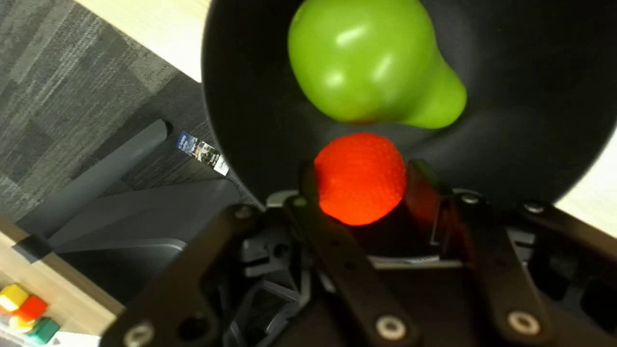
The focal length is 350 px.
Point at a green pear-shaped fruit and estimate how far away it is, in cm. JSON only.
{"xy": [371, 60], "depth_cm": 14.3}
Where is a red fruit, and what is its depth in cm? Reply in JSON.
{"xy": [361, 179], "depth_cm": 15.9}
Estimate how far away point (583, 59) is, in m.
0.15
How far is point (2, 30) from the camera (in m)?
1.20
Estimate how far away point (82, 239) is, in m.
1.11
